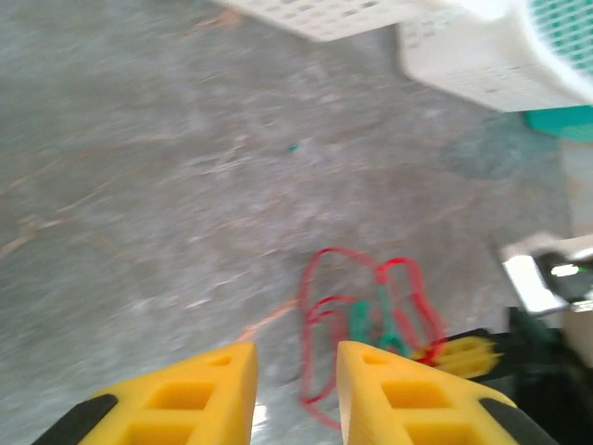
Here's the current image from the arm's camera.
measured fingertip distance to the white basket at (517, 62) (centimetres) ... 24.5
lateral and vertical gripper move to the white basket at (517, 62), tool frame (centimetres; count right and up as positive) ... (14.2, 6.4)
